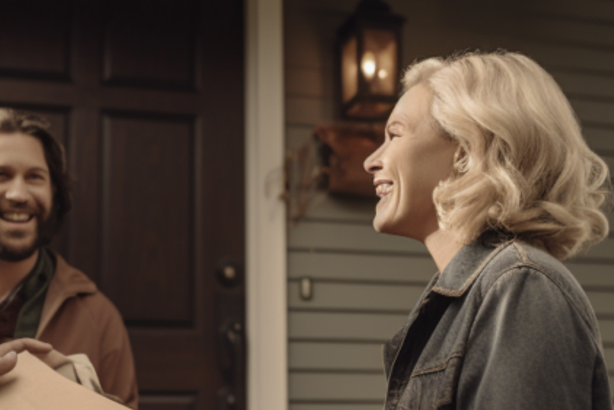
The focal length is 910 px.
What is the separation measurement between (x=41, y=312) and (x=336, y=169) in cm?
171

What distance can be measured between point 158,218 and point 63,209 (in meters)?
1.15

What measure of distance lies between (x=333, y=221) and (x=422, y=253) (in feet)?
1.21

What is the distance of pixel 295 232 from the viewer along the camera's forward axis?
337cm

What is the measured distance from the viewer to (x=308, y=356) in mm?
3316

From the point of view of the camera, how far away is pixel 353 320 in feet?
11.2

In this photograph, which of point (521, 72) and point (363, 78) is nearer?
point (521, 72)

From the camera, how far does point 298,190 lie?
3393 mm

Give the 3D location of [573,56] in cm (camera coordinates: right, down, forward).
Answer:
(105, -58, 400)

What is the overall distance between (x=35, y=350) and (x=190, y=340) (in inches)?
64.1

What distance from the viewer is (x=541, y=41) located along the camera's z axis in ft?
13.0

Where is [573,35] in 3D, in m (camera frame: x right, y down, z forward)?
(1.05, -0.67, 4.02)

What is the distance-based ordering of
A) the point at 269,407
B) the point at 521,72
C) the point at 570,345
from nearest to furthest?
the point at 570,345, the point at 521,72, the point at 269,407

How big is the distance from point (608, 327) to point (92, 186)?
83.8 inches

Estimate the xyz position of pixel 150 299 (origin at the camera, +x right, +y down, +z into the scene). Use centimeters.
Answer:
(-55, 33, 316)

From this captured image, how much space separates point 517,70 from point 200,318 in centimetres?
206

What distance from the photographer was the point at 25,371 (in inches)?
54.5

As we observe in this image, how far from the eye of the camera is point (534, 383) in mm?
1079

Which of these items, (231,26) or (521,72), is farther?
(231,26)

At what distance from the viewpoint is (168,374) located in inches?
123

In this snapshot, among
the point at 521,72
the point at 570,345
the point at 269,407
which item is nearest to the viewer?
the point at 570,345

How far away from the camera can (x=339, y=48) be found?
3.55 meters

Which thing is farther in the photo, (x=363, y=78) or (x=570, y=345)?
(x=363, y=78)
